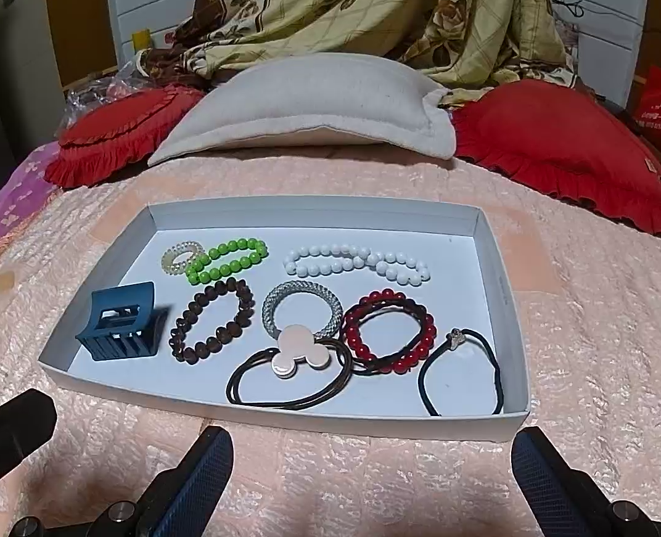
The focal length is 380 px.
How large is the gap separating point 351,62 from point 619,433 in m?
0.545

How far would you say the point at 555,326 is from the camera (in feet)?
0.814

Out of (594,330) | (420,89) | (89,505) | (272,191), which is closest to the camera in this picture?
(89,505)

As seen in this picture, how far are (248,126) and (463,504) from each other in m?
0.477

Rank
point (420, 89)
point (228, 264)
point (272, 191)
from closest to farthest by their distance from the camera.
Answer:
point (228, 264) < point (272, 191) < point (420, 89)

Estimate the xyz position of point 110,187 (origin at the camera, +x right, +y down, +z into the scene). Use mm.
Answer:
(-340, -137, 510)

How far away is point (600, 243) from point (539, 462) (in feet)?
1.152

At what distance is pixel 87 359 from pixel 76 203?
35.3cm

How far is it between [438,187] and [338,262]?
166 mm

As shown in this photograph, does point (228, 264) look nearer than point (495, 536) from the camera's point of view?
No

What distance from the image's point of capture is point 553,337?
241 millimetres

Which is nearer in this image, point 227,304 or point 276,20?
point 227,304

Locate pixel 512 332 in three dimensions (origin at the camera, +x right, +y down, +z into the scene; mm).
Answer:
(115, 38, 219)

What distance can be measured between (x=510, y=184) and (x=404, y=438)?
1.152ft

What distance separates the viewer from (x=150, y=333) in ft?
0.836

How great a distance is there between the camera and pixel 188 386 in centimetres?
23.3

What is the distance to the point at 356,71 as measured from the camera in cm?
47.8

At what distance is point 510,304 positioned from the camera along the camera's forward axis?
23.2cm

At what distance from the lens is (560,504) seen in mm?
63

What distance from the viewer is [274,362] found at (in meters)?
0.233

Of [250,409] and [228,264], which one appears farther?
[228,264]

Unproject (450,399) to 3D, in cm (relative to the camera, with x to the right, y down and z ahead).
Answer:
(7.2, 7.8, 21.2)

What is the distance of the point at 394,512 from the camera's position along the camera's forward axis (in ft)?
0.534
